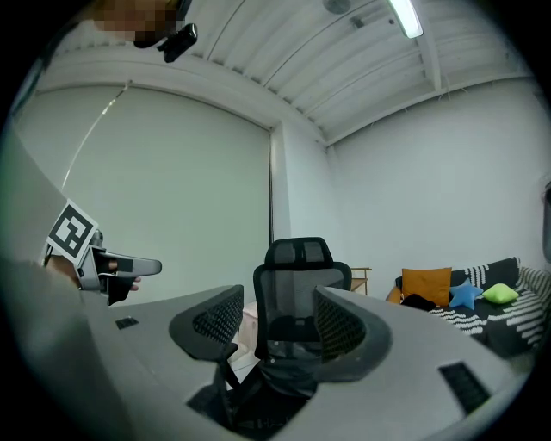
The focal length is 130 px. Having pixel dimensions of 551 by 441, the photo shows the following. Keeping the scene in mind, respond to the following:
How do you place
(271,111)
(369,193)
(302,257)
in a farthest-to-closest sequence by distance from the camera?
(369,193) > (271,111) > (302,257)

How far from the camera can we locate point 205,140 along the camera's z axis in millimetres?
1015

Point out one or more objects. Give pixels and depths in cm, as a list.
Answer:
- chair [298, 289]: 67.6 cm

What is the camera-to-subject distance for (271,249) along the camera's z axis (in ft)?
2.436

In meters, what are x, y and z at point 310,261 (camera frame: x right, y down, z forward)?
(0.189, 0.228, 0.708)

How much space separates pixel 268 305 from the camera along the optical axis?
675mm

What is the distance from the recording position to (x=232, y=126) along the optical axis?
122.2 cm

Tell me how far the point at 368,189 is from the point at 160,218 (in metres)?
2.344

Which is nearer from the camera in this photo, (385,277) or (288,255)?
(288,255)

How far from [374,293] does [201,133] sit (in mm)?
2765

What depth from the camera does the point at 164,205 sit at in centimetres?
77.6

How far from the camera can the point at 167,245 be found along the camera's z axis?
76.0 cm

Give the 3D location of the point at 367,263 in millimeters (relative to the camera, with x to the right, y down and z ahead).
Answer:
(1250, 581, 1552)

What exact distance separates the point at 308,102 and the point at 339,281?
2.172 m

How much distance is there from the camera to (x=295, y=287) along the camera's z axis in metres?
0.687

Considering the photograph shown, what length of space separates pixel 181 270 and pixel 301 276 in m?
0.850

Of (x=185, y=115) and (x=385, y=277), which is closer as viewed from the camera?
(x=185, y=115)

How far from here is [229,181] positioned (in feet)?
3.726
